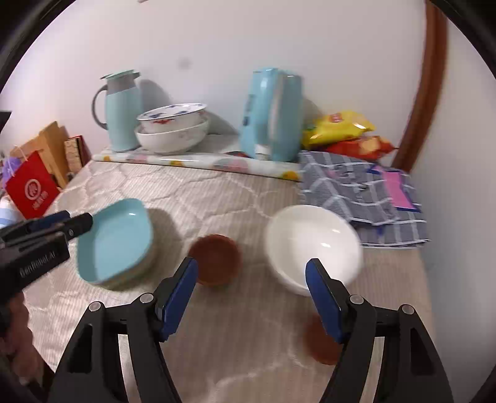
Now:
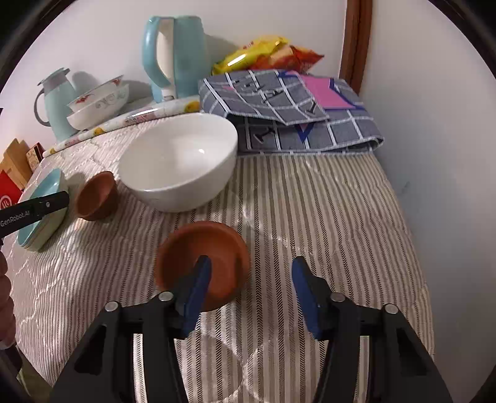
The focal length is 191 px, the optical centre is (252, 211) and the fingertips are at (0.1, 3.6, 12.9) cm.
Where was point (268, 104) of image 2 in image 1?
[359, 199]
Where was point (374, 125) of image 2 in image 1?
[425, 227]
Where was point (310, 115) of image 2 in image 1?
[388, 214]
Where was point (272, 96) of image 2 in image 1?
[363, 190]
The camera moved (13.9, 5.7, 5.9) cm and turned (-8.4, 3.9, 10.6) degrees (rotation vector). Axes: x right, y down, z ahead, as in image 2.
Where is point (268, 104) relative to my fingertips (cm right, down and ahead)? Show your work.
In image 1: (359, 199)
Lens distortion: too large to triangulate
Estimated depth ≈ 24.7 cm
Right of the camera ≈ 2.3 cm
Down from the camera ≈ -15.6 cm
Offset = (right, down, depth) - fingertips = (2.3, -15.6, 24.7) - (0.1, 3.6, 12.9) = (2.2, -19.2, 11.8) cm
Between the fingers? no
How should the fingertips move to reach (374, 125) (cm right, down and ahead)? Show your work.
In image 1: (425, 227)
Lens distortion: too large to triangulate
Estimated depth ≈ 21.4 cm
Right of the camera ≈ 17.6 cm
Down from the camera ≈ -12.4 cm
Offset = (right, down, depth) - fingertips = (17.6, -12.4, 21.4) - (0.1, 3.6, 12.9) = (17.5, -16.0, 8.5) cm
Between the fingers? no
